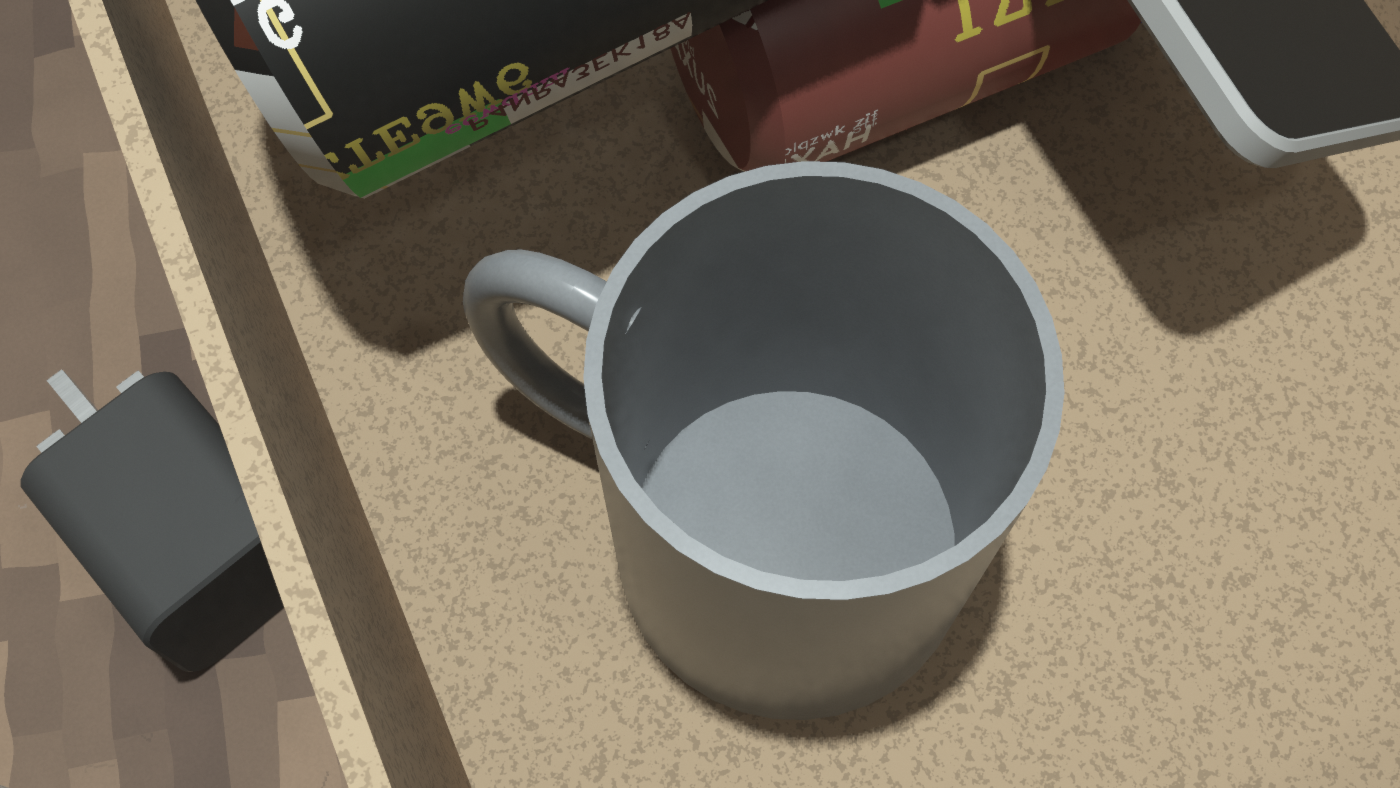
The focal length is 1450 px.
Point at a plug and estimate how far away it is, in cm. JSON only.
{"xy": [157, 517], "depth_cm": 30.1}
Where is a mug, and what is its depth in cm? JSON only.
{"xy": [797, 422], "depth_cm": 34.1}
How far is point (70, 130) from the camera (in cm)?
38.3
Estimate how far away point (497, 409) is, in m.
0.347
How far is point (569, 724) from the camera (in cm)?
31.8
